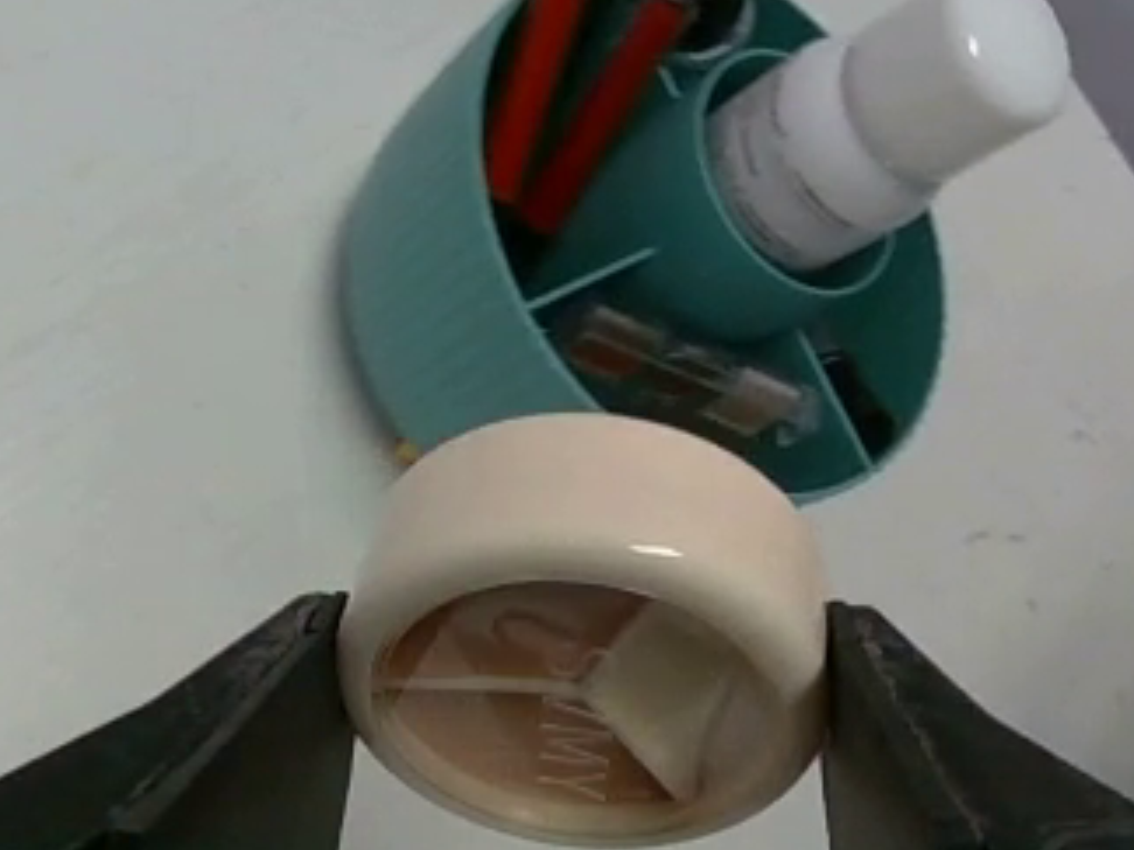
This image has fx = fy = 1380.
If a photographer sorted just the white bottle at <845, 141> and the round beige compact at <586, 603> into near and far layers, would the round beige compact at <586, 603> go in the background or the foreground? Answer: the foreground
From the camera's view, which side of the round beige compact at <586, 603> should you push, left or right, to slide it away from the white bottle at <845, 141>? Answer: right
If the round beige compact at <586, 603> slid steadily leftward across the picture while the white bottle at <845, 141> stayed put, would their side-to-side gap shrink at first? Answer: no
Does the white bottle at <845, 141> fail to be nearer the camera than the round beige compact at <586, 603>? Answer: yes
